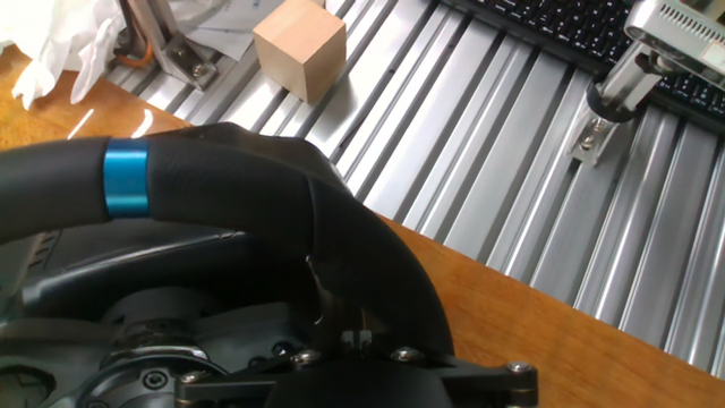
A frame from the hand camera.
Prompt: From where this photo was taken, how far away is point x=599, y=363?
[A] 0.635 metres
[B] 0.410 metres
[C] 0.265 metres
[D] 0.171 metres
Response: B

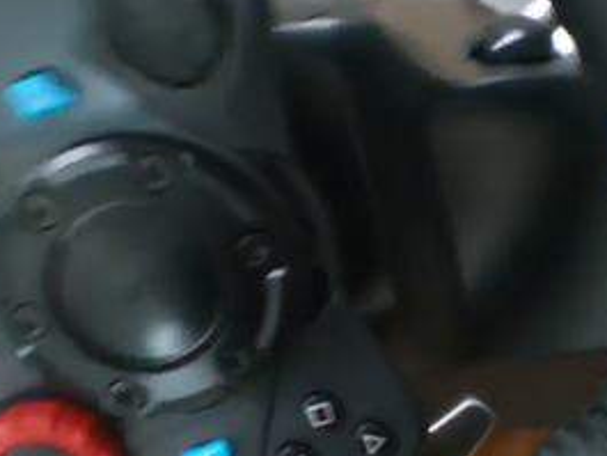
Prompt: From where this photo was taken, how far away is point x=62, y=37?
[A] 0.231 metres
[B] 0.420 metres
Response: A

